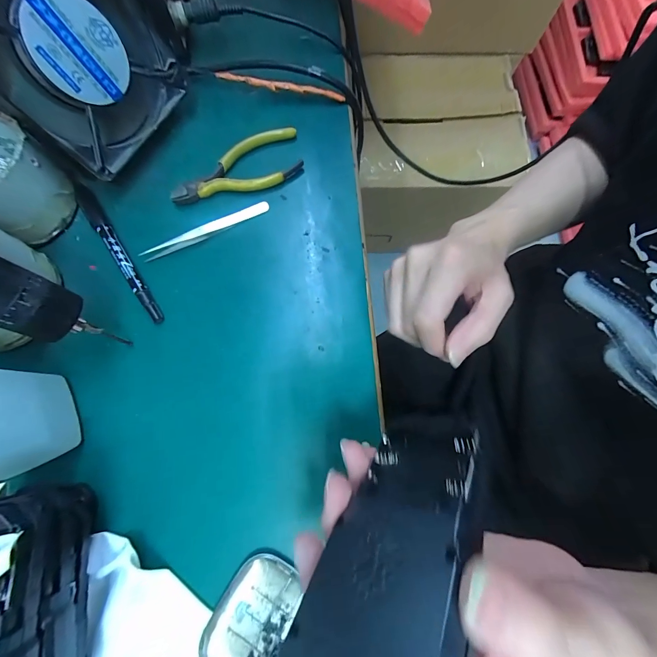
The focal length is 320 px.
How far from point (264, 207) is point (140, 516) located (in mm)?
244

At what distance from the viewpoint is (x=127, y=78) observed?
240 mm

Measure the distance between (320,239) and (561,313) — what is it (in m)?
0.241

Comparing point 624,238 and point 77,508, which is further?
point 624,238

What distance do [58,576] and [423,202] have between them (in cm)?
86.4

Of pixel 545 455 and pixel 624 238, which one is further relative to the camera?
pixel 545 455

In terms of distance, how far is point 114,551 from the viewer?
0.198m

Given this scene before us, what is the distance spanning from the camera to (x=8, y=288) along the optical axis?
168 mm

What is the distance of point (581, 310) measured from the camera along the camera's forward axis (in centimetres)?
28.4

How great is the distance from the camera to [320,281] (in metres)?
0.254

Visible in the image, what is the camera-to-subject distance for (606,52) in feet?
3.289

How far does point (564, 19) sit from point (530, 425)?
153.5cm

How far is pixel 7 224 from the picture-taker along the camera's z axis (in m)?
0.229

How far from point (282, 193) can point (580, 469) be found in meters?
0.341

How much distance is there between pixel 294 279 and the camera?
0.833 feet

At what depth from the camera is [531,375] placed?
0.314 meters

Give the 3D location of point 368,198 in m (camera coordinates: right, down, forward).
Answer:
(0.099, -0.321, 0.778)

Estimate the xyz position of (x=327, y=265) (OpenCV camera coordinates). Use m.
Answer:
(-0.001, -0.051, 0.256)

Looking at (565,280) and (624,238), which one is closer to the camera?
(624,238)

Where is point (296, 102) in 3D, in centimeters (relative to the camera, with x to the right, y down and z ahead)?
(-2.9, -20.8, 29.1)

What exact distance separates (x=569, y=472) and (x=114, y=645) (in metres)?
0.340

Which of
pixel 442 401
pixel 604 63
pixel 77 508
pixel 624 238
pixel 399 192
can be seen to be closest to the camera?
pixel 77 508

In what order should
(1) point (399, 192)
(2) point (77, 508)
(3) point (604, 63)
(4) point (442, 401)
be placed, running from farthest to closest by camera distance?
(3) point (604, 63), (1) point (399, 192), (4) point (442, 401), (2) point (77, 508)
